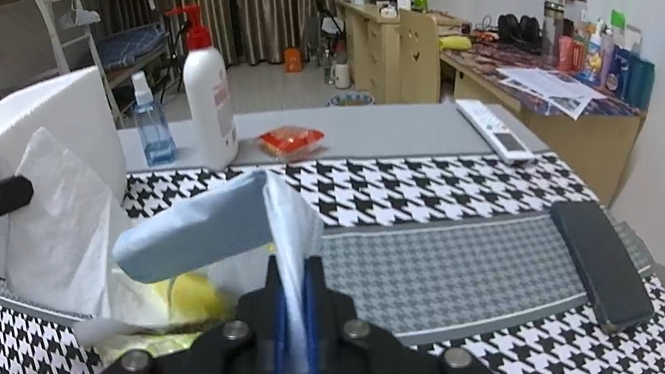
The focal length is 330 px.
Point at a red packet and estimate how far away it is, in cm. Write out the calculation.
Pixel: (291, 140)
Endpoints: (261, 147), (323, 132)
Span in pixels = sqrt((323 - 261)**2 + (147 - 132)**2) = 64 px
Physical span ~ 8.4 cm
Distance from the camera = focal length * physical span / span in pixels = 330 * 8.4 / 64 = 43.3 cm
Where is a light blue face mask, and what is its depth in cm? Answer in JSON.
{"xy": [197, 239], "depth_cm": 13.9}
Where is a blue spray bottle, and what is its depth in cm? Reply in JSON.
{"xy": [154, 127], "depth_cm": 41.1}
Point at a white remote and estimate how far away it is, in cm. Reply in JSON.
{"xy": [494, 129], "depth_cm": 40.5}
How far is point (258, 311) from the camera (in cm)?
8.5
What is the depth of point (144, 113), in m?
0.40
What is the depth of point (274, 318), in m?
0.08
